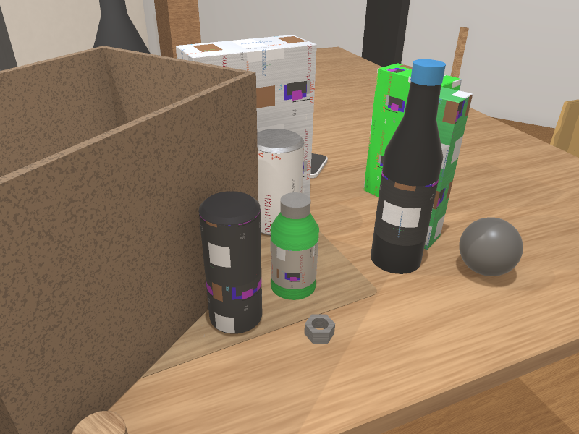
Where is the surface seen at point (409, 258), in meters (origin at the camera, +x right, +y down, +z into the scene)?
(0.135, 0.047, 0.532)

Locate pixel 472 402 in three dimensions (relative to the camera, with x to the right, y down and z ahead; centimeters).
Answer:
(53.9, 54.6, 138.4)

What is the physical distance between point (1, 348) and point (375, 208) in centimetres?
49.1

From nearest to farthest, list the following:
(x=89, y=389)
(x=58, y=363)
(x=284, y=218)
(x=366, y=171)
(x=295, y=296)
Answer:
(x=58, y=363)
(x=89, y=389)
(x=284, y=218)
(x=295, y=296)
(x=366, y=171)

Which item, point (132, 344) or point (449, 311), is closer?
point (132, 344)

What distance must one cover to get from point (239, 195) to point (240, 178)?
0.06 meters

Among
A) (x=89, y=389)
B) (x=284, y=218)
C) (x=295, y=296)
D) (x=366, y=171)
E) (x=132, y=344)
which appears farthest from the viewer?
(x=366, y=171)

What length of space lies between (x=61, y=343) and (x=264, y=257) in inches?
10.83

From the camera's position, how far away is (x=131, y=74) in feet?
1.69

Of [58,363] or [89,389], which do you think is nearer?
[58,363]

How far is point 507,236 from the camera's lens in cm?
50.4

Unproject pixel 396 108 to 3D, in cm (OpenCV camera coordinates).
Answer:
(14.0, -14.2, 61.2)

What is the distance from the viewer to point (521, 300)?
20.01 inches

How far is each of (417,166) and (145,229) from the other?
0.27m

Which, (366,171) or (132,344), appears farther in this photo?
(366,171)

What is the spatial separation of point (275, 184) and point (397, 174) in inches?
5.81

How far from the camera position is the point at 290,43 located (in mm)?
571

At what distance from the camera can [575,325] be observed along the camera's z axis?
0.48m

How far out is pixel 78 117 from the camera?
512 millimetres

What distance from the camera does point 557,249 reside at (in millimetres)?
589

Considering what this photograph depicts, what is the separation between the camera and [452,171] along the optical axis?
55.0 cm

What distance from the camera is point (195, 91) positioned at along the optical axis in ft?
1.58

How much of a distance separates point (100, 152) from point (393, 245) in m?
0.33
